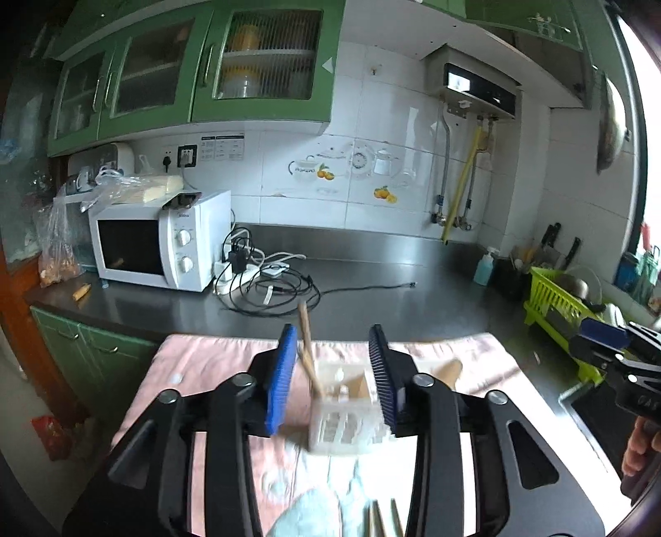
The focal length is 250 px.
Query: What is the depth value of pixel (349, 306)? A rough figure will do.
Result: About 28 inches from the camera.
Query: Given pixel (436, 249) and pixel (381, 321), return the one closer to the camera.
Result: Pixel (381, 321), I think.
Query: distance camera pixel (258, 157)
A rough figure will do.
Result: The depth is 33 inches.
